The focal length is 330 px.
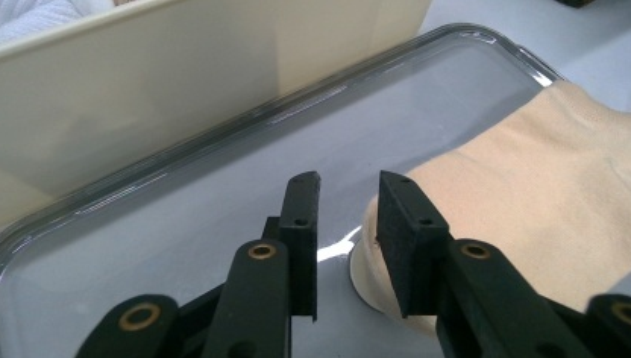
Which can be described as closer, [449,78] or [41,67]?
[41,67]

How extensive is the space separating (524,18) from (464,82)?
7.9 cm

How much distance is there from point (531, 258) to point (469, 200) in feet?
0.098

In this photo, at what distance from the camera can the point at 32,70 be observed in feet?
0.319

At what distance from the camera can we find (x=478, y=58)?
0.658 ft

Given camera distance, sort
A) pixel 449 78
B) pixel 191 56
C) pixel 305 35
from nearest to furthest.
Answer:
1. pixel 191 56
2. pixel 305 35
3. pixel 449 78

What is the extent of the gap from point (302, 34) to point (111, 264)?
0.129 m

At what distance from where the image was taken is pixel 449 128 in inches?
6.91

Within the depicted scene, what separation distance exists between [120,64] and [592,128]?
0.661 ft

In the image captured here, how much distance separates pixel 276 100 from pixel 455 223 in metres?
0.106

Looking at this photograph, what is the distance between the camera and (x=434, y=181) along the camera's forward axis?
5.40 inches

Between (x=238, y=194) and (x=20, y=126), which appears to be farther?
(x=238, y=194)

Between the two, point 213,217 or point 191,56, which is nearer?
point 191,56

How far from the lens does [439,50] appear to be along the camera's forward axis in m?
0.203

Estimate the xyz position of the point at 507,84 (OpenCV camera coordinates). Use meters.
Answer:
(0.112, -0.055, 0.192)

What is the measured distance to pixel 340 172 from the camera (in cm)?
16.2

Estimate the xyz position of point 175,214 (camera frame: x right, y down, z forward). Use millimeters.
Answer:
(-64, 16, 149)

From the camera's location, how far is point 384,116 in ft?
0.585

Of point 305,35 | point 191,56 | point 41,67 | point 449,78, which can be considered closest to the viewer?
point 41,67

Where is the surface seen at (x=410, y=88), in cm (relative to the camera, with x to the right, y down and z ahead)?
(5.4, -5.1, 18.8)

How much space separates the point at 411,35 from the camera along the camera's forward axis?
0.199 metres

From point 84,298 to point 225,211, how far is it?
0.213 feet

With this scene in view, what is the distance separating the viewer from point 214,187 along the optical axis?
0.512 ft
